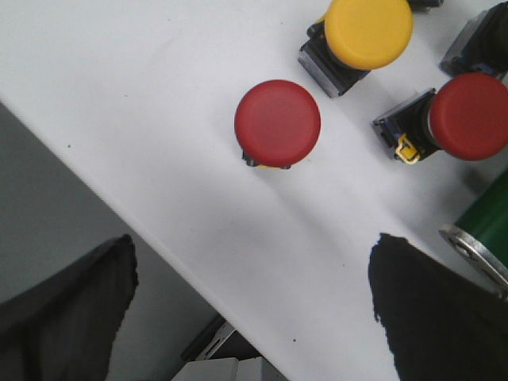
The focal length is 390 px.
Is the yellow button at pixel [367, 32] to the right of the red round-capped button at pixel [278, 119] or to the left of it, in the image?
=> right
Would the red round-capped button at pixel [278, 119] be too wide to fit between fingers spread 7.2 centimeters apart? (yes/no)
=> no
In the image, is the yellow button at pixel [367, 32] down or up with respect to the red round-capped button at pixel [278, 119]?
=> up
